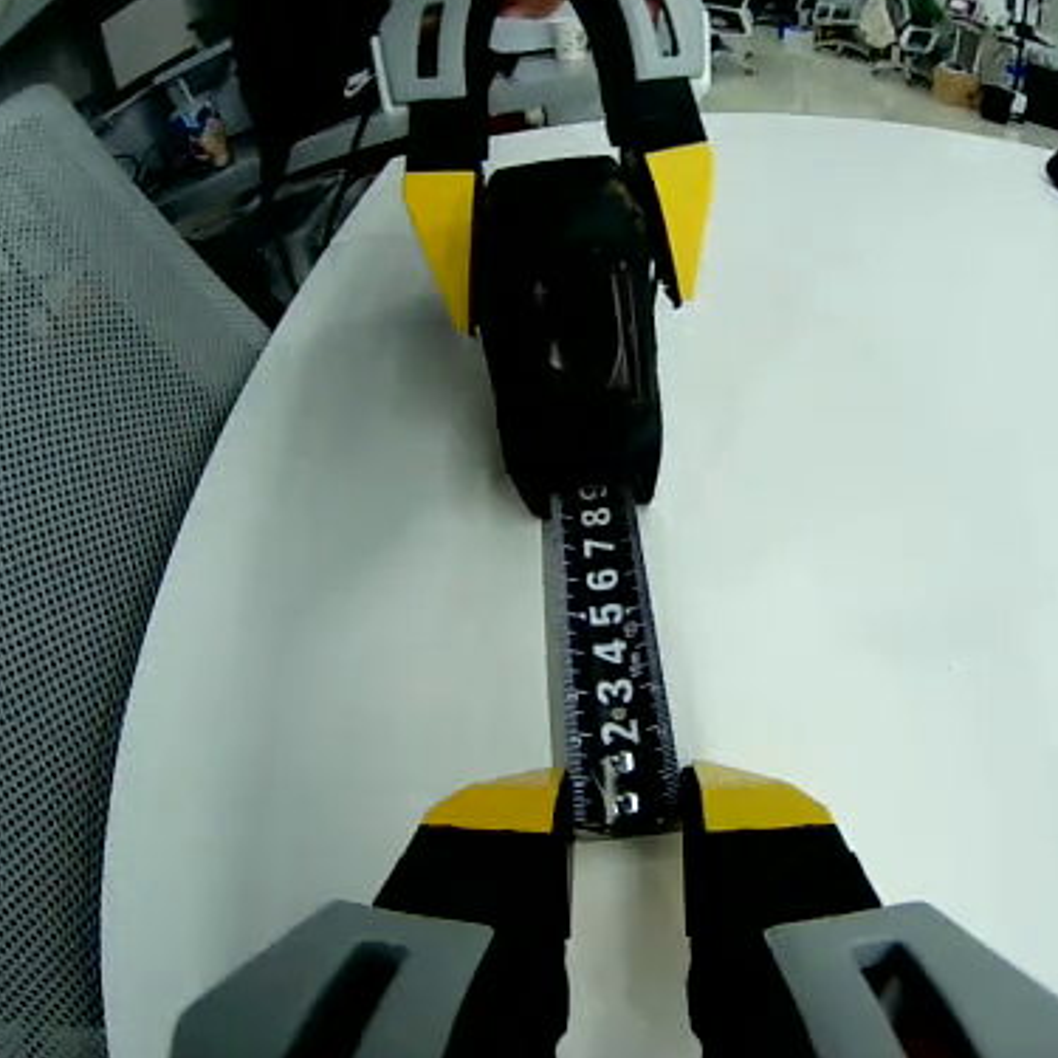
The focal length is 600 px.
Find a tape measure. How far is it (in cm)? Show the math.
Pixel: (616, 701)
Endpoints: (561, 668), (658, 654)
Apparent size = sqrt((658 - 561)^2 + (668 - 654)^2) = 98 px
Real size: about 2.3 cm
Distance from the camera = focal length * real size / apparent size = 600 * 2.3 / 98 = 14.1 cm
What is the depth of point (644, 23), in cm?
13.7
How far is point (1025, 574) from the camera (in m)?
0.146
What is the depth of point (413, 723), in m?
0.136
